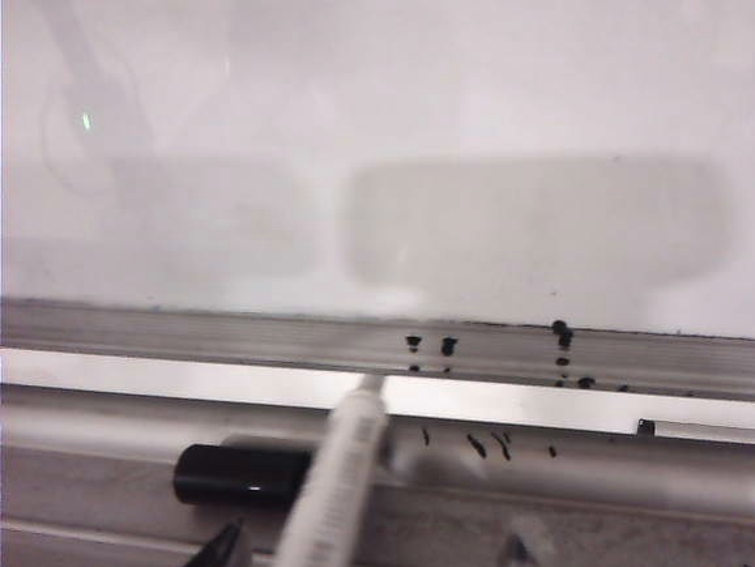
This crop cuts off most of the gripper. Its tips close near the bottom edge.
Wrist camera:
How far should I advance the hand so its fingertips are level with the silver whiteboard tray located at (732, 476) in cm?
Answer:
4.2 cm
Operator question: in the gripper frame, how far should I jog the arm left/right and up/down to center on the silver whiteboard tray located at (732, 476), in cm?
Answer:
right: 8.2 cm, down: 2.8 cm
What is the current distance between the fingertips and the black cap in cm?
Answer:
6.7 cm
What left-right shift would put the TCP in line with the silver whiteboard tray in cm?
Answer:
right: 8.2 cm
